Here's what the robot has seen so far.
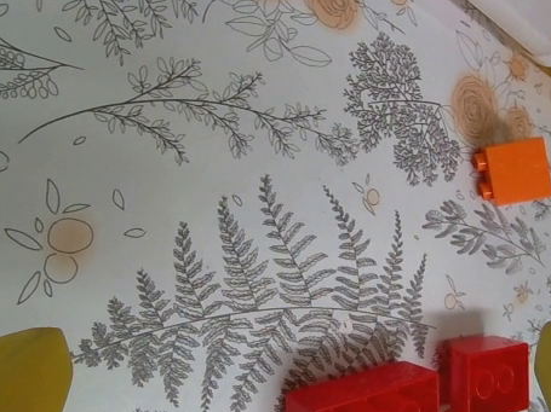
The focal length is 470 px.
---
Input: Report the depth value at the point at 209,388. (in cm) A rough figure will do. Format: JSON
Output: {"answer_cm": 17}
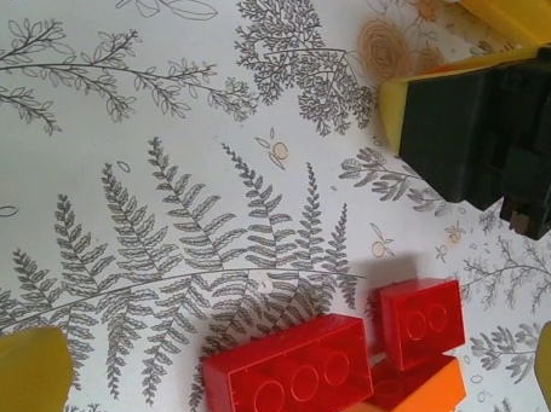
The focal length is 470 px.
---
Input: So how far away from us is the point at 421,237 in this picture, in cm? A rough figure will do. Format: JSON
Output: {"answer_cm": 25}
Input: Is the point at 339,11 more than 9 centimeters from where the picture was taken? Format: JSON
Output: {"answer": true}
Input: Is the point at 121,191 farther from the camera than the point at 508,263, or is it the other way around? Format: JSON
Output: {"answer": "point at 508,263"}
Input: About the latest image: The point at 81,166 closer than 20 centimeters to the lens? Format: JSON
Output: {"answer": true}
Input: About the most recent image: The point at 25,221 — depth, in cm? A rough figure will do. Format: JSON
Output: {"answer_cm": 15}
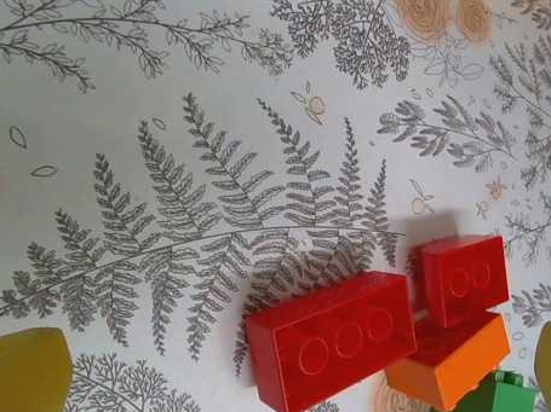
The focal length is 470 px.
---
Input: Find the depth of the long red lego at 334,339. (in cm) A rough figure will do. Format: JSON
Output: {"answer_cm": 17}
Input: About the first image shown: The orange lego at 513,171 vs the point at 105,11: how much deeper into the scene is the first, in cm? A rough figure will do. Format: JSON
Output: {"answer_cm": 8}
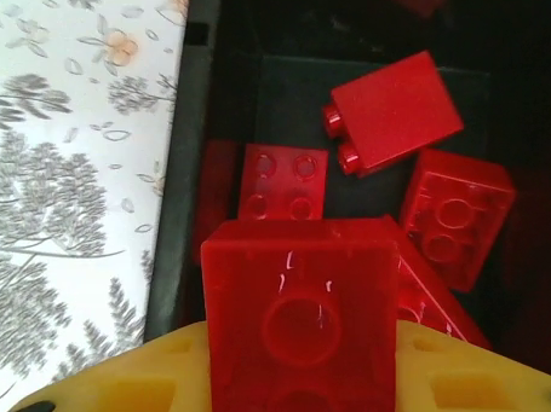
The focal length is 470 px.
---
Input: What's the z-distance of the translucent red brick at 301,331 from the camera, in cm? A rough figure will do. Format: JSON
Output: {"answer_cm": 8}
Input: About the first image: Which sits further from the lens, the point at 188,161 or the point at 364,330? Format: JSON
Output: {"answer": "point at 364,330"}
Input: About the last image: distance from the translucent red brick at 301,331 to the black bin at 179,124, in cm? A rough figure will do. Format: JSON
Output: {"answer_cm": 7}
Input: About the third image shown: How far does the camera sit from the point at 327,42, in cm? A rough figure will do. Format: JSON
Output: {"answer_cm": 20}
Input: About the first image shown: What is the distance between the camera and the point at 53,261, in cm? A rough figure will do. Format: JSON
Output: {"answer_cm": 15}
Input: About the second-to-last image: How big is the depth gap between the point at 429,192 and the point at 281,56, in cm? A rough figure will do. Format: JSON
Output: {"answer_cm": 4}
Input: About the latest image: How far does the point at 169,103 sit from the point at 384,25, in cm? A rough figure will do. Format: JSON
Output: {"answer_cm": 10}
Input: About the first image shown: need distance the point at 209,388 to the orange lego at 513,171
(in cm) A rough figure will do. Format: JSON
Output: {"answer_cm": 18}
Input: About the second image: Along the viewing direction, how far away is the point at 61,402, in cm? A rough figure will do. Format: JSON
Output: {"answer_cm": 10}
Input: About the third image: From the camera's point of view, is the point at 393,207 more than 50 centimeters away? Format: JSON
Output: {"answer": false}
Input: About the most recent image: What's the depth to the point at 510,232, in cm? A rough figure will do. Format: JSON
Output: {"answer_cm": 16}
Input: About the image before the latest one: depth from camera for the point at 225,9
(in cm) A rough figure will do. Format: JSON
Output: {"answer_cm": 17}
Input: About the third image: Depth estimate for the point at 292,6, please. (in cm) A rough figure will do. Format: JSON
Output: {"answer_cm": 19}
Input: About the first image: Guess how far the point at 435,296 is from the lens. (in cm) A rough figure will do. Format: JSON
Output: {"answer_cm": 23}
